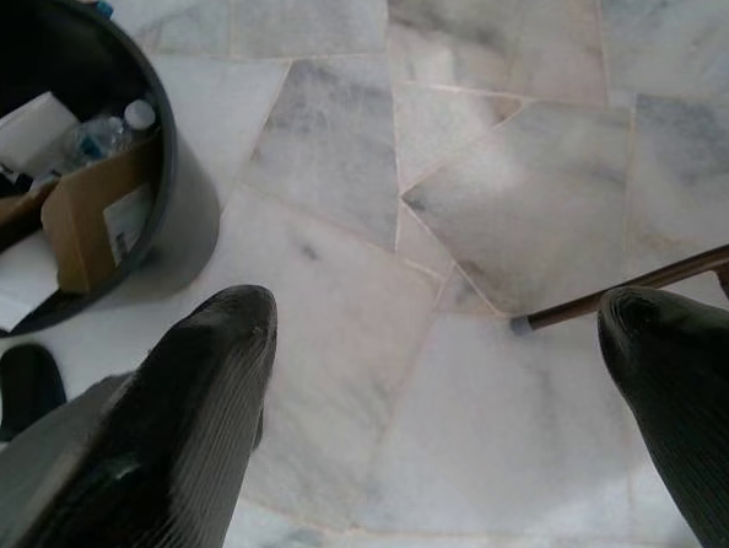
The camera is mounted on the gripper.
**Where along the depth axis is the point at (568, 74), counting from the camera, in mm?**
712

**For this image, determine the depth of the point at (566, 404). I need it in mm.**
681

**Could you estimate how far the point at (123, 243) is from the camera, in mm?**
500

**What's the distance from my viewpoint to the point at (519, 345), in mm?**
683

